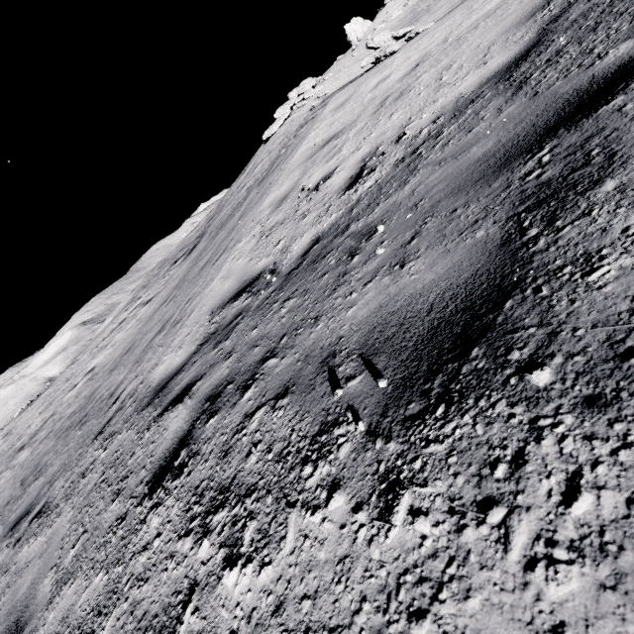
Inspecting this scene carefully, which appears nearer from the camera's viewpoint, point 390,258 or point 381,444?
point 381,444

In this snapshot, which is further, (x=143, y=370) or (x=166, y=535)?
(x=143, y=370)

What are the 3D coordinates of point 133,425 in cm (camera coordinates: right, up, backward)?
(-230, -136, -397)

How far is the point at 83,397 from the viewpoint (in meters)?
12.2

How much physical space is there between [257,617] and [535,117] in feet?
9.78

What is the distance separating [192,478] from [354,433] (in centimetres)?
128

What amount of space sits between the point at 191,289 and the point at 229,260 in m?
2.19

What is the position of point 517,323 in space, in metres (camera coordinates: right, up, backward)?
(0.64, -0.02, -1.02)

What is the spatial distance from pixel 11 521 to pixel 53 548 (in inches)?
188

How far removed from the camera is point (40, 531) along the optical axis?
4.18 m

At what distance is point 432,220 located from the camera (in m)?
2.04

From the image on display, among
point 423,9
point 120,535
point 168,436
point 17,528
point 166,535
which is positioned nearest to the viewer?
point 166,535

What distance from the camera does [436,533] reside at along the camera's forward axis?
0.78 m

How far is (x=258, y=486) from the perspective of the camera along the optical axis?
55.4 inches

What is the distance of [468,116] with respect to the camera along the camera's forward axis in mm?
3273

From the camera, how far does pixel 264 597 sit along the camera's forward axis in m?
1.04

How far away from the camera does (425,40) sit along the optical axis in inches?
297

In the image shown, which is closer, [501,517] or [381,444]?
[501,517]

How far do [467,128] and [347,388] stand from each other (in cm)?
293

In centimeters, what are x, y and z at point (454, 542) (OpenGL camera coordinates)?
(32, -53, -74)

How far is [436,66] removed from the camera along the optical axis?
17.5 ft

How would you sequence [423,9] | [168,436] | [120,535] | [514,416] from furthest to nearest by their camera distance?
[423,9], [168,436], [120,535], [514,416]

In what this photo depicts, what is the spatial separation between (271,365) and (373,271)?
94 centimetres
